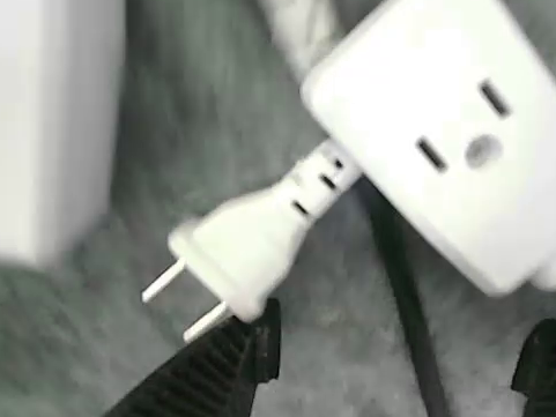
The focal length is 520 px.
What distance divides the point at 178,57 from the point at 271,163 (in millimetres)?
27

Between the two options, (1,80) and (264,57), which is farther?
(264,57)

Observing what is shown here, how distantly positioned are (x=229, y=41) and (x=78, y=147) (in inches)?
1.34

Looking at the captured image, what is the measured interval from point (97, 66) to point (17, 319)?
0.231 feet

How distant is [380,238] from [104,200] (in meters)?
0.059

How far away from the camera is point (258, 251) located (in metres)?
0.104

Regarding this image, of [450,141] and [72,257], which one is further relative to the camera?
[72,257]

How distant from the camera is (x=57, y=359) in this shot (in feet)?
0.439

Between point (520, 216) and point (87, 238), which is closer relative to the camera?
point (520, 216)

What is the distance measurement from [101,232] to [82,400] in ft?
0.161

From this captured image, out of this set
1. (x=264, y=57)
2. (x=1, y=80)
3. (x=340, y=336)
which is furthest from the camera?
(x=340, y=336)

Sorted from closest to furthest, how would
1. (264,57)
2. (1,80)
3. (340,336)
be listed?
(1,80) < (264,57) < (340,336)

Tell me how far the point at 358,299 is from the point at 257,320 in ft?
0.080

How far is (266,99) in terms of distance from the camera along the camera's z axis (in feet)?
0.347

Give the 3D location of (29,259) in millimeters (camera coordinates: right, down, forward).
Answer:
(-42, 9, 93)

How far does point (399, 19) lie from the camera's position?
77 millimetres

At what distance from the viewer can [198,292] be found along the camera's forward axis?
123 mm

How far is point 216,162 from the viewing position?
111 millimetres

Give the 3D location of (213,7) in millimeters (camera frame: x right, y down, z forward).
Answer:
(-12, -37, 100)

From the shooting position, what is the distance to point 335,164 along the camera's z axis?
0.098 metres

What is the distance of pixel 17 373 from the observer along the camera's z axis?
137 mm

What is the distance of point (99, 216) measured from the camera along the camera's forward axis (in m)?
0.113

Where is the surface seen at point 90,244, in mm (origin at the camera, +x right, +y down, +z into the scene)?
(-42, 8, 121)
